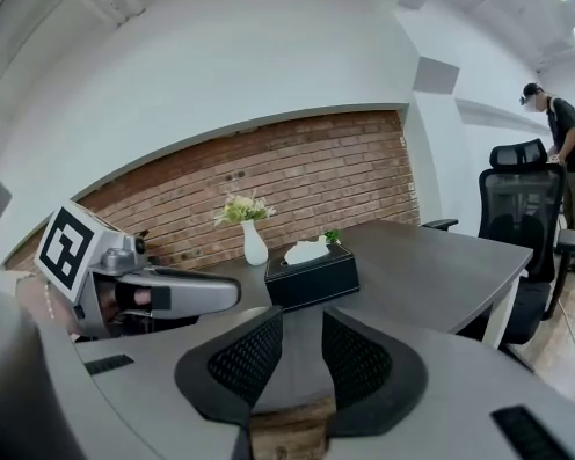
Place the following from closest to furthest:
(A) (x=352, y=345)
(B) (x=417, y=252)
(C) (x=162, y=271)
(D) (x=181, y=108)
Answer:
(A) (x=352, y=345)
(C) (x=162, y=271)
(B) (x=417, y=252)
(D) (x=181, y=108)

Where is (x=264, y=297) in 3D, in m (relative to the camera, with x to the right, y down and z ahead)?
(-0.065, 0.188, 0.476)

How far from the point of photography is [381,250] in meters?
0.544

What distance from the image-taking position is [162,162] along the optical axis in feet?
2.778

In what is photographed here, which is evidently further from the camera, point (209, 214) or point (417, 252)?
point (209, 214)

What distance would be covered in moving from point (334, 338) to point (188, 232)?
1.009 m

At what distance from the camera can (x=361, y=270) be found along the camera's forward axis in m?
0.464

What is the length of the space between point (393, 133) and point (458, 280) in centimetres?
103.0

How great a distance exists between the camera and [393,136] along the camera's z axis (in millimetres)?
914

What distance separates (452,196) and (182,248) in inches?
64.45

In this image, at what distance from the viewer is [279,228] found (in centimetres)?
95.2

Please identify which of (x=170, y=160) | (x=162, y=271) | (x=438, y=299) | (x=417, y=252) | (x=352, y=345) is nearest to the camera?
(x=352, y=345)

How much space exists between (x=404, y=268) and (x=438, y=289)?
0.126 metres

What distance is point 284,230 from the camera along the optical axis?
3.131ft

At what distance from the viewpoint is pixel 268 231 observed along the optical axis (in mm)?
949

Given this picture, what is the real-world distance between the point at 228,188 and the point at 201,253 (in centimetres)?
39.2

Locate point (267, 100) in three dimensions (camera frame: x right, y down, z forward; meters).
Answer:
(-0.109, -0.624, 0.720)

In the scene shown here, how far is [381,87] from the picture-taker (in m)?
0.736

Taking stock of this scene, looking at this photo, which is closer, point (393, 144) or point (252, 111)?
point (252, 111)

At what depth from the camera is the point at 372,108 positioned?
2.649 feet

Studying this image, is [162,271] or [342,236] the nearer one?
[162,271]

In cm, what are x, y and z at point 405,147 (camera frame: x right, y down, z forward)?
(76.8, -54.1, 92.8)

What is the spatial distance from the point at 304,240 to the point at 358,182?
466mm
